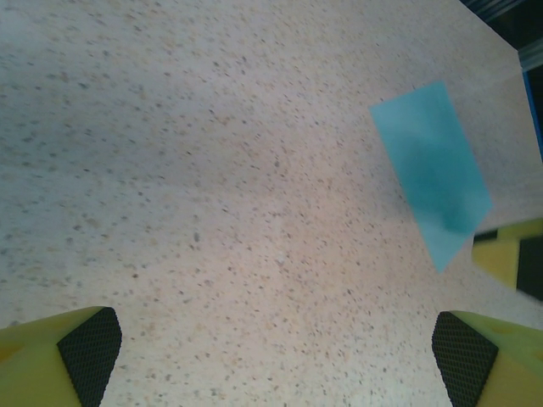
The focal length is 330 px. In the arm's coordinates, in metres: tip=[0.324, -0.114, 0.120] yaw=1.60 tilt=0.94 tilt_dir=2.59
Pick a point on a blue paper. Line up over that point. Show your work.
Blue paper: pixel (425, 142)
Going straight down, the gripper lands at: (155, 308)
Gap right in the image: about 0.294 m
Gap up in the image: about 0.180 m
Image right, in the arm's axes = (cos(yaw), sin(yaw)) = (cos(1.60), sin(1.60)) = (-0.029, 1.000)
Image up, in the arm's axes = (-sin(yaw), cos(yaw)) = (-1.000, -0.029)
Move = gap right * image right + gap up * image up = 0.294 * (-0.029, 1.000) + 0.180 * (-1.000, -0.029) = (-0.189, 0.289) m
New position = tip + move = (0.324, -0.114) + (-0.189, 0.289) = (0.135, 0.175) m
Distance to move = sqrt((-0.189)^2 + 0.289^2) = 0.345 m
Lined up before the move (within 0.02 m)? 0.345 >= 0.02, so no
